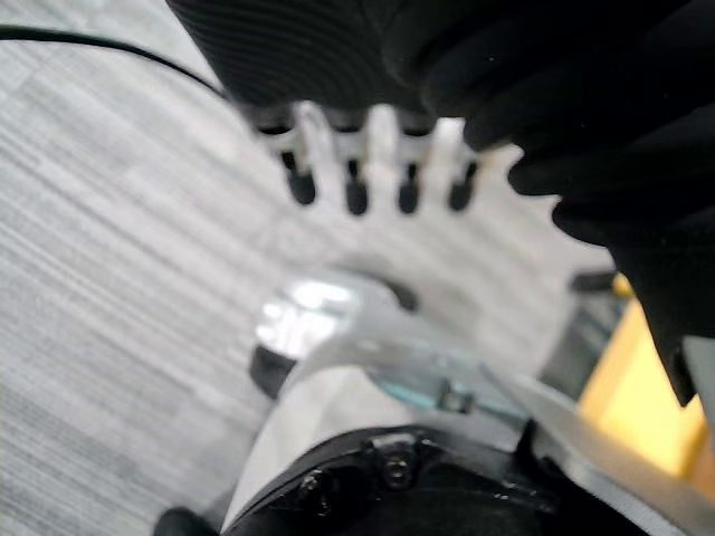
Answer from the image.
From where the camera is, is the spot at (x=40, y=510) the more distant one compared to the spot at (x=487, y=444)?
a) No
b) Yes

b)

From where the camera is, is the spot at (x=294, y=183) the more distant one compared to the spot at (x=165, y=212)?
a) Yes
b) No

b)

From where the camera is, is the spot at (x=327, y=159) the more distant one compared to the spot at (x=684, y=486)?
a) Yes
b) No

a)

